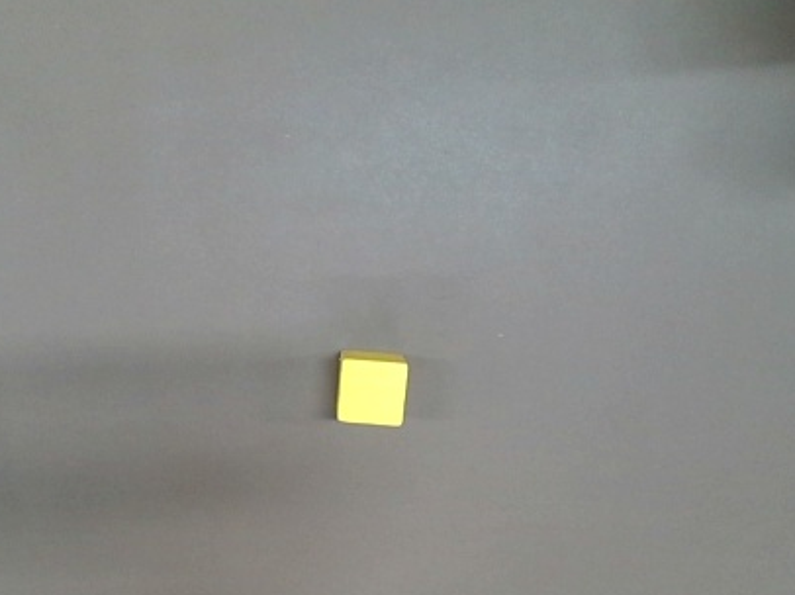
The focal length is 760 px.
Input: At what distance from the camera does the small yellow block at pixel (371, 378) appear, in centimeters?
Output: 56.9
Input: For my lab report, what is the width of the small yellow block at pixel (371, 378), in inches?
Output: 2.0
